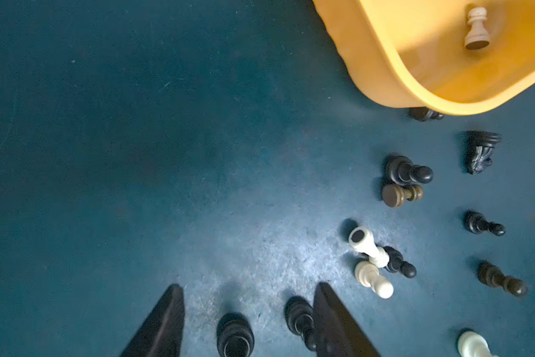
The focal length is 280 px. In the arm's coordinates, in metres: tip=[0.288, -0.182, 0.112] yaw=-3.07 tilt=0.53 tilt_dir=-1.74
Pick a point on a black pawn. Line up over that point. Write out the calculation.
Black pawn: pixel (404, 172)
Going straight down, the gripper lands at: (227, 230)
Gap right in the image ≈ 0.126 m
Gap up in the image ≈ 0.037 m
Image right, in the arm's axes = (cos(yaw), sin(yaw)) = (cos(-3.07), sin(-3.07)) = (-0.997, -0.072)
Image up, in the arm's axes = (-sin(yaw), cos(yaw)) = (0.072, -0.997)
Move = gap right * image right + gap up * image up = 0.126 * (-0.997, -0.072) + 0.037 * (0.072, -0.997) = (-0.123, -0.046) m
New position = tip + move = (0.288, -0.182) + (-0.123, -0.046) = (0.165, -0.228) m
Length of the move = sqrt((-0.123)^2 + (-0.046)^2) = 0.131 m
Lined up before the move (within 0.02 m)? 0.131 >= 0.02, so no
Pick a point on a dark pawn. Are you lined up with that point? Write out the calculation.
Dark pawn: pixel (491, 276)
Going straight down, the gripper lands at: (227, 230)
Gap right in the image ≈ 0.199 m
Gap up in the image ≈ -0.037 m
Image right, in the arm's axes = (cos(yaw), sin(yaw)) = (cos(-3.07), sin(-3.07)) = (-0.997, -0.072)
Image up, in the arm's axes = (-sin(yaw), cos(yaw)) = (0.072, -0.997)
Move = gap right * image right + gap up * image up = 0.199 * (-0.997, -0.072) + (-0.037) * (0.072, -0.997) = (-0.201, 0.023) m
New position = tip + move = (0.288, -0.182) + (-0.201, 0.023) = (0.087, -0.159) m
Length of the move = sqrt((-0.201)^2 + 0.023^2) = 0.202 m
Lined up (within 0.02 m)? 0.202 >= 0.02, so no
